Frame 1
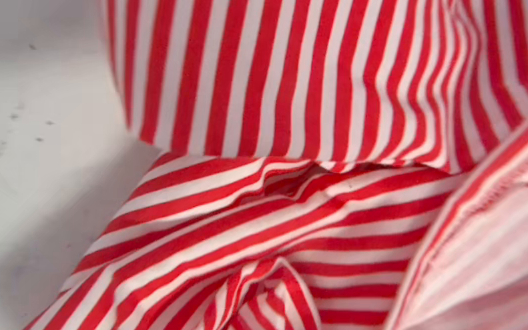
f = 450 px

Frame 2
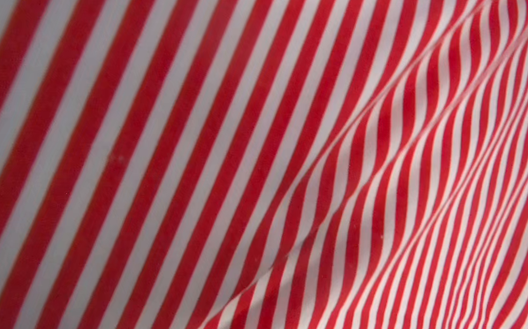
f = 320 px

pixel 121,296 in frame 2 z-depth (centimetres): 9.0
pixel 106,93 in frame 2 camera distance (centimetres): 8.3
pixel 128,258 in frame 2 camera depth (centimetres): 9.0
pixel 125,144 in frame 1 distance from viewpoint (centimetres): 17.9
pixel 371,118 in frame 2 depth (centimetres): 10.6
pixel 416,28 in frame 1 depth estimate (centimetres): 14.1
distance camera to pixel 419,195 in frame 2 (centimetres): 12.1
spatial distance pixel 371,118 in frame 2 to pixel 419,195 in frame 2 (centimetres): 3.9
